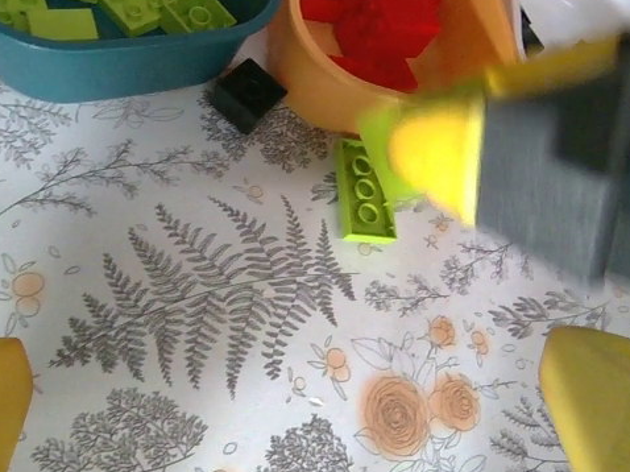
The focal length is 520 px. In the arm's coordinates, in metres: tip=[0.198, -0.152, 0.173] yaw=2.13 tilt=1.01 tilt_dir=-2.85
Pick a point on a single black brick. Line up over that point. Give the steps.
Single black brick: pixel (247, 94)
Spot straight below the gripper: (142, 415)
Error right in the picture ≈ 0.036 m
Error up in the picture ≈ 0.165 m
Picture right, in the arm's axes = (cos(yaw), sin(yaw)) = (cos(2.13), sin(2.13)) = (-0.531, 0.848)
Picture up, in the arm's axes = (-sin(yaw), cos(yaw)) = (-0.848, -0.531)
Move = error right · picture right + error up · picture up = 0.036 · (-0.531, 0.848) + 0.165 · (-0.848, -0.531) = (-0.159, -0.057) m
New position = tip + move = (0.198, -0.152) + (-0.159, -0.057) = (0.039, -0.209) m
Distance to move = √((-0.159)² + (-0.057)²) = 0.169 m
Lined up already (within 0.02 m)? 0.169 ≥ 0.02, so no
